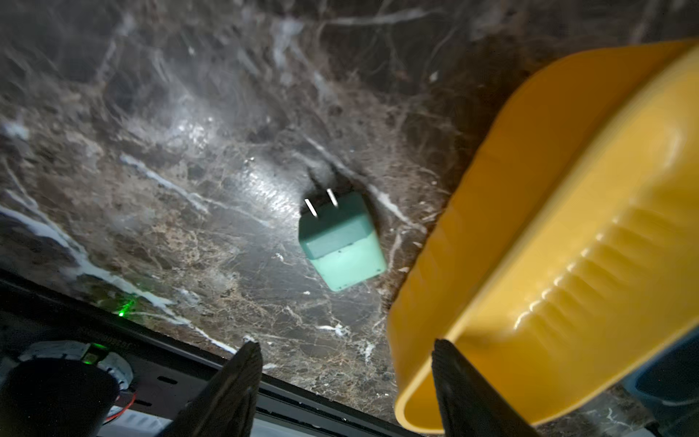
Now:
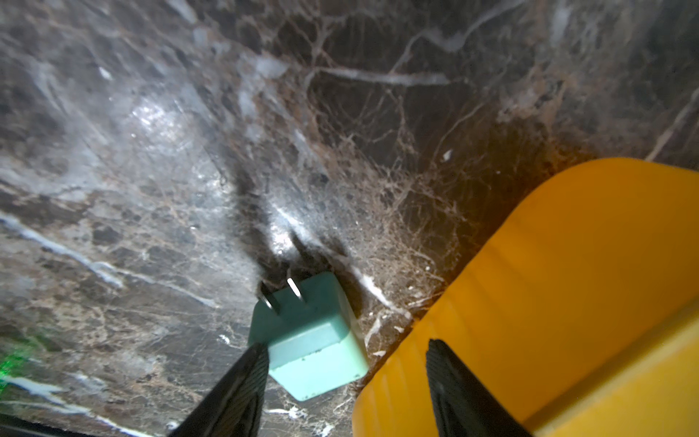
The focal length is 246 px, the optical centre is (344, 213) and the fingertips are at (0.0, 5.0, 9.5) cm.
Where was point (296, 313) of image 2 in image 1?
[332, 215]
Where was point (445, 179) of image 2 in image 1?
[436, 98]
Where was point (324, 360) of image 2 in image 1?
[355, 252]
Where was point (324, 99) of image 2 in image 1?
[333, 45]
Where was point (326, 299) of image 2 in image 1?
[354, 205]
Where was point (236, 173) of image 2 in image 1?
[276, 113]
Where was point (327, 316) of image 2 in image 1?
[356, 216]
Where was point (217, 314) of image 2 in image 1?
[272, 233]
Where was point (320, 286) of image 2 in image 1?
[347, 199]
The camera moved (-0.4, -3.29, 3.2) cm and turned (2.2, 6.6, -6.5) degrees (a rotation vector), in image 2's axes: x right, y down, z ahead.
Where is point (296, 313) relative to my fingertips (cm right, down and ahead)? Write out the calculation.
Same point in image 1: (332, 215)
Lens distortion: small
Without the rotation = (332, 215) rotated by (-2.2, -6.6, 6.5) degrees = (303, 222)
Disparity in y = 222 - 313 = -91 px
Pixels from centre = 222 - 213 = 9 px
Depth = (focal length · move down - pixels from centre · move ahead) / disparity = (246 · (-3.29) - 9 · 3.2) / (-91) = (-809.34 - 28.8) / (-91) = -838.14 / (-91) = 9.2 cm
Right of the camera ≈ -1.8 cm
Down from the camera ≈ 3.5 cm
From the fingertips = (right, down, depth) - fingertips = (-1.8, 3.5, 9.2) - (0.0, 5.0, 9.5) = (-1.8, -1.5, -0.3) cm
Between the fingers? maybe
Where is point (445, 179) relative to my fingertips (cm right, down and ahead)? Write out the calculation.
Same point in image 1: (436, 98)
Lens distortion: small, but non-square pixels can throw off triangulation
Depth by eye ≈ 10.2 cm
Right of the camera = (x - centre x) · depth / focal length = (445 - 344) · 10.2 / 246 = 4.2 cm
Down from the camera = (y - centre y) · depth / focal length = (179 - 213) · 10.2 / 246 = -1.4 cm
From the fingertips = (right, down, depth) - fingertips = (4.2, -1.4, 10.2) - (0.0, 5.0, 9.5) = (4.2, -6.4, 0.7) cm
Between the fingers? no
